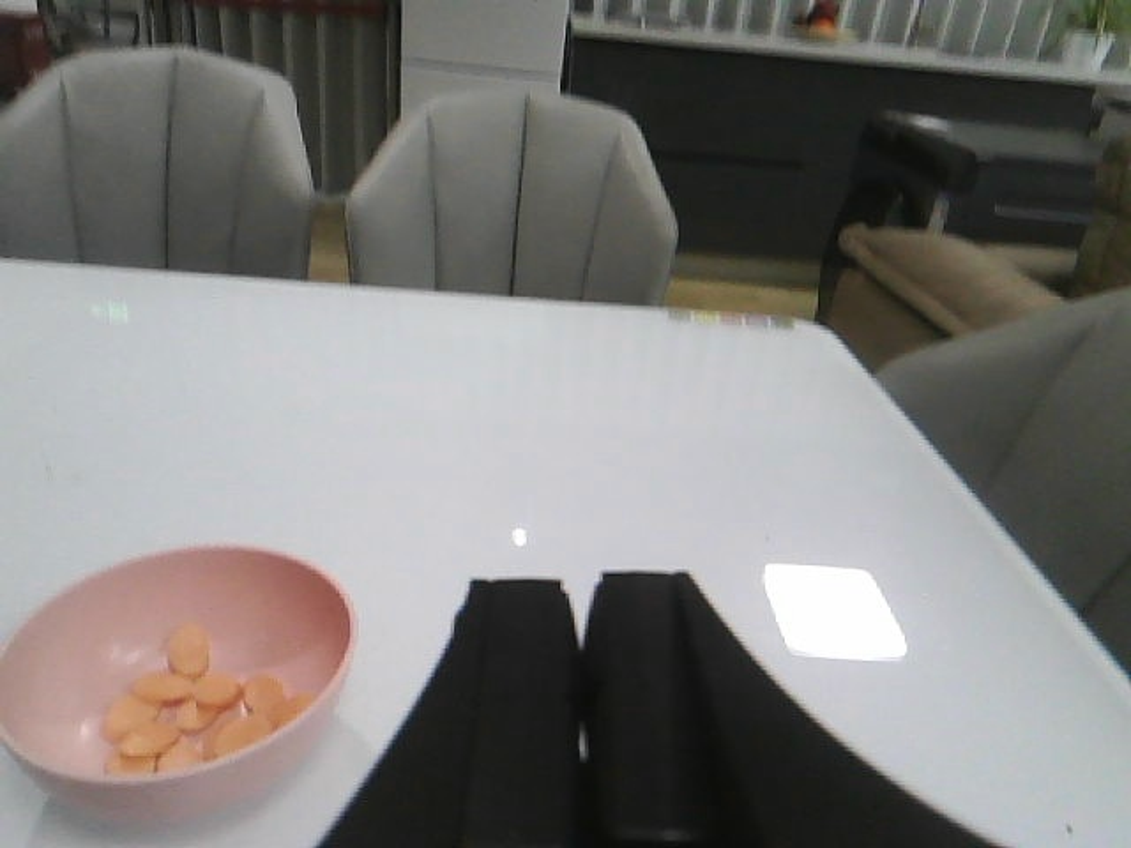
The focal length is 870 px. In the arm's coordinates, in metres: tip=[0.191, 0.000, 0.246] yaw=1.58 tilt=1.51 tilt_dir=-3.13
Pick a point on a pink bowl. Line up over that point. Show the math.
Pink bowl: pixel (276, 617)
Going straight down, the gripper lands at: (582, 642)
Offset right in the picture: about -0.133 m
Offset up in the picture: about 0.244 m
Picture right, in the arm's axes = (cos(yaw), sin(yaw)) = (cos(1.58), sin(1.58)) = (-0.009, 1.000)
Picture up, in the arm's axes = (-sin(yaw), cos(yaw)) = (-1.000, -0.009)
Move = offset right * picture right + offset up * picture up = -0.133 * (-0.009, 1.000) + 0.244 * (-1.000, -0.009) = (-0.243, -0.135) m
New position = tip + move = (0.191, 0.000) + (-0.243, -0.135) = (-0.052, -0.135) m
Distance to move = sqrt((-0.243)^2 + (-0.135)^2) = 0.278 m
Lined up before the move (within 0.02 m)? 0.278 >= 0.02, so no
